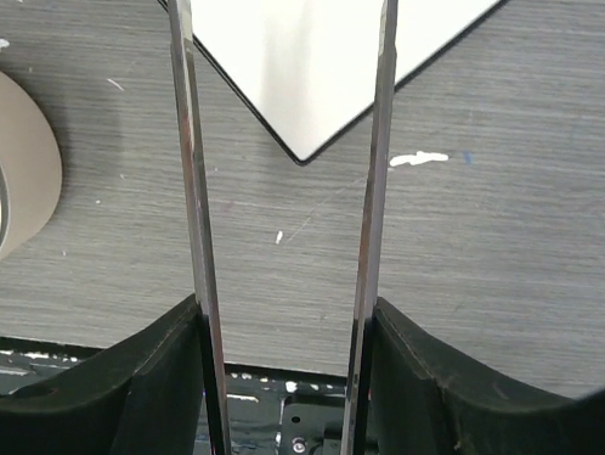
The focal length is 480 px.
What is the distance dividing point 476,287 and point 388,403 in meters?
0.204

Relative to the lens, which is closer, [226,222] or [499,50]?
[499,50]

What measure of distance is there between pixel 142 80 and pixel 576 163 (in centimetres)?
24.0

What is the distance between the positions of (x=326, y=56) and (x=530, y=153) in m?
0.123

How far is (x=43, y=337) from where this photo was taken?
12.69 inches

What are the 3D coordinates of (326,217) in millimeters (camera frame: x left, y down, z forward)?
(-14, -6, 281)

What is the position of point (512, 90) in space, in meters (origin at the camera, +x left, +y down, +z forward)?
(-0.109, -0.071, 0.251)

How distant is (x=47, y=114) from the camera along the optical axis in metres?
0.268

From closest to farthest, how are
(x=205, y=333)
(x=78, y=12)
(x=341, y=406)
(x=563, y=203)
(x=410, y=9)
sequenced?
(x=205, y=333) < (x=410, y=9) < (x=78, y=12) < (x=563, y=203) < (x=341, y=406)

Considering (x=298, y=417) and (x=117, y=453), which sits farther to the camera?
(x=298, y=417)

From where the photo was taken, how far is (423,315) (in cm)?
30.0

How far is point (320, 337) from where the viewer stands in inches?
12.21

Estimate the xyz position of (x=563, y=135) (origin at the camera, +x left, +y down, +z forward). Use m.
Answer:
(-0.139, -0.049, 0.257)

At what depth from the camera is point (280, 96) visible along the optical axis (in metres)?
0.238

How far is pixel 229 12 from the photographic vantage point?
23.0cm

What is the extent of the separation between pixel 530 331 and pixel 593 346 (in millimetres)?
42

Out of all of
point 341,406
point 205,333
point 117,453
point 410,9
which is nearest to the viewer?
point 117,453

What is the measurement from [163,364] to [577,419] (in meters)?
0.073

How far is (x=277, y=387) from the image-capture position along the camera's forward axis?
0.326 metres

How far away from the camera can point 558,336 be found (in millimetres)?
300

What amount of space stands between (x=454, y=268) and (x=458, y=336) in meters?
0.049

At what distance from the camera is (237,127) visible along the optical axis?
0.265m

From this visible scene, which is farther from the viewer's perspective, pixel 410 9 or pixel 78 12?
pixel 78 12
